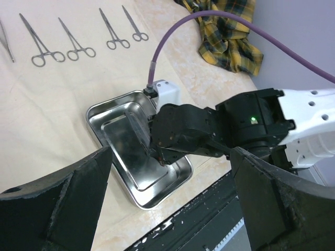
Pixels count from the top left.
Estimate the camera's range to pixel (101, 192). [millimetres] about 129 millimetres
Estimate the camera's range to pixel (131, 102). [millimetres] about 508 millimetres
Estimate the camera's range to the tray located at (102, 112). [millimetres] about 460 millimetres
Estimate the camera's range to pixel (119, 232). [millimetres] about 391 millimetres
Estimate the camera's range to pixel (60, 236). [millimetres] about 82 millimetres
